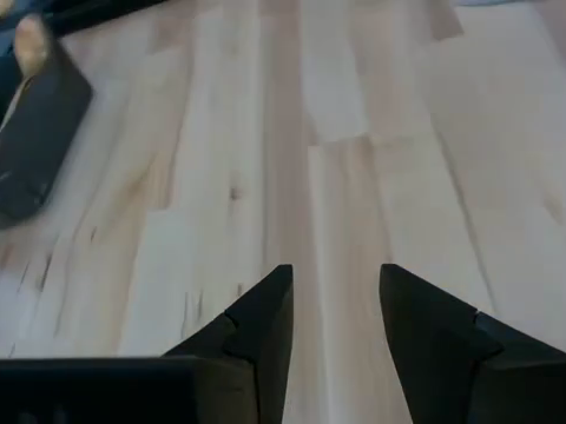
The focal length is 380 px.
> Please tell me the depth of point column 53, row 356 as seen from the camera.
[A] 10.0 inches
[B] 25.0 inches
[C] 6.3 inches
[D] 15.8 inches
A
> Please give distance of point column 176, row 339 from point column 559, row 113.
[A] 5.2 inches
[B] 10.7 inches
B
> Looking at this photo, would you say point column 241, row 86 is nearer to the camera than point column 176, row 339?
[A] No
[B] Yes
A
